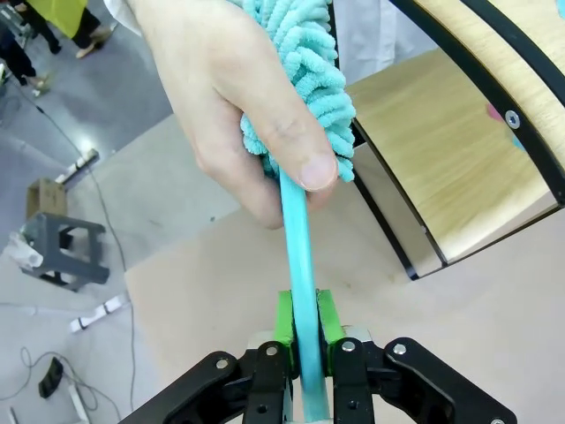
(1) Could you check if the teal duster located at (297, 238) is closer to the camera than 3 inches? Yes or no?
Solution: no
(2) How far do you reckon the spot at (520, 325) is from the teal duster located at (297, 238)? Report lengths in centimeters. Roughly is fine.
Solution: 42 centimeters
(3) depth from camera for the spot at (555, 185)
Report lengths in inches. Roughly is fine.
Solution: 3 inches
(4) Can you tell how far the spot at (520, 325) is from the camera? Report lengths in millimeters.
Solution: 346 millimeters
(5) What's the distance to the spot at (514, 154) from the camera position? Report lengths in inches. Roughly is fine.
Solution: 10 inches
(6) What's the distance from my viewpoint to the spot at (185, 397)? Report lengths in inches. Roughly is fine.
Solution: 3 inches
